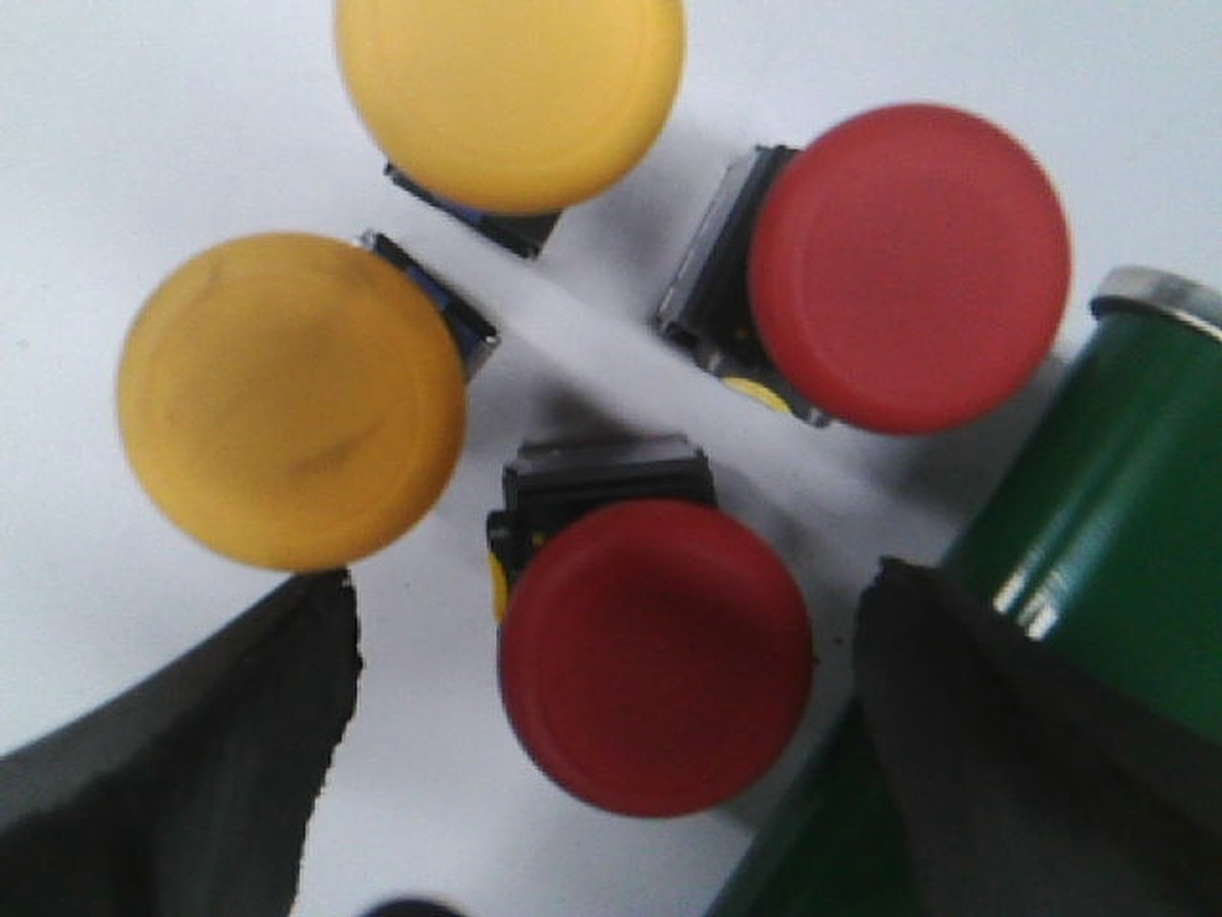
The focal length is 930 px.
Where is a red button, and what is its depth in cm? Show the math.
Position in the image: (653, 656)
Opposite edges: (655, 501), (655, 816)
Apparent size = 816 - 501 = 315 px
Real size: about 3.8 cm
Depth = focal length * real size / apparent size = 930 * 3.8 / 315 = 11.2 cm
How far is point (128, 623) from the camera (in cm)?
17.9
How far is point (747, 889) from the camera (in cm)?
13.1
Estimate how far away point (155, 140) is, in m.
0.169
